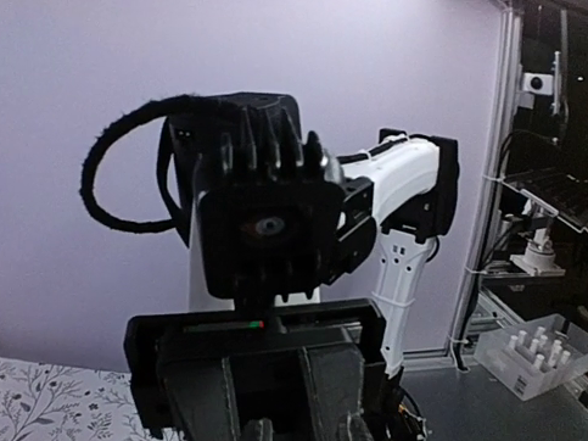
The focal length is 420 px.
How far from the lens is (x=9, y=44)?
1.851 ft

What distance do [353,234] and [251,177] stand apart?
0.620 ft

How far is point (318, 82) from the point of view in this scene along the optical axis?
641mm

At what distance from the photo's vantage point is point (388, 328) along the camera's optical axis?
0.503 meters

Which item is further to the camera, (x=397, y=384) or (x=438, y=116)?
(x=438, y=116)

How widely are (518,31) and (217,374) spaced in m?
0.758

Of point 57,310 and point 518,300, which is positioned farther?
point 518,300

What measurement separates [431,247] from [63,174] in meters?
0.595

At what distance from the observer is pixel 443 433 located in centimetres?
58.9

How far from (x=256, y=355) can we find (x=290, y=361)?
0.012 meters

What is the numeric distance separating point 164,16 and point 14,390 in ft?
2.261

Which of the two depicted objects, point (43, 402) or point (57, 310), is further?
point (57, 310)

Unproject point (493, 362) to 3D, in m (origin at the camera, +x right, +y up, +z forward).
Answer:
(0.406, -0.288, 0.745)

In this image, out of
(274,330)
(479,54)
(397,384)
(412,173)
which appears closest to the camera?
(274,330)

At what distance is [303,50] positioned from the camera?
2.050ft

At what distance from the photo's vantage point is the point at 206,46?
23.98 inches

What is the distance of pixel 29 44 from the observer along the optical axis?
0.570 m

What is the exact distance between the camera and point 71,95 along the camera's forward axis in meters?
0.605

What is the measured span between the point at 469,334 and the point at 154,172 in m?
0.695

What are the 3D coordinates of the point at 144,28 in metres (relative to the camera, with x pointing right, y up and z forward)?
(-0.241, 0.307, 0.589)

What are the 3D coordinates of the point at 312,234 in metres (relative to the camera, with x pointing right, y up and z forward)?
(0.005, -0.004, 0.106)

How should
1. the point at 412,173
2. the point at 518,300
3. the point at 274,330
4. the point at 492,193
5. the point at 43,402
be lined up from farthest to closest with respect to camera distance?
the point at 518,300
the point at 492,193
the point at 43,402
the point at 412,173
the point at 274,330

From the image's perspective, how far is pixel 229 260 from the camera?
4.22 inches
